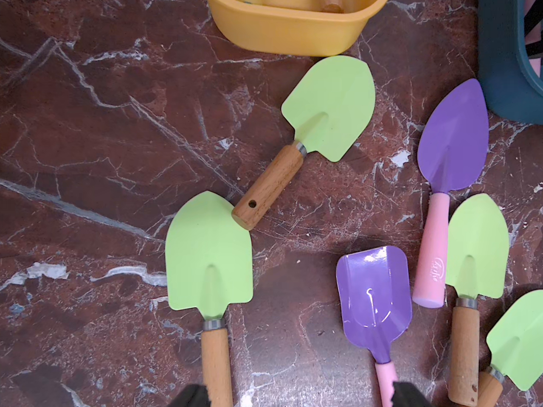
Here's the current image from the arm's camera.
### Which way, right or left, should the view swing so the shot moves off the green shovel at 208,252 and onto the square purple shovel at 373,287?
right

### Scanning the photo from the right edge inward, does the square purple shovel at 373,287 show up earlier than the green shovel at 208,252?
yes

